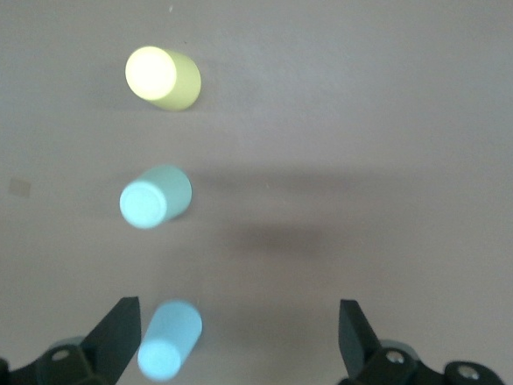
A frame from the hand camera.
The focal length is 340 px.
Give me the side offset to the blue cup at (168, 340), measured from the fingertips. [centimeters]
left: 10.9 cm
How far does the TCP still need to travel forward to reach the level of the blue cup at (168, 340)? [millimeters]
243 mm
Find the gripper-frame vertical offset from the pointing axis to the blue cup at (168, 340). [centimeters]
down: 16.6 cm
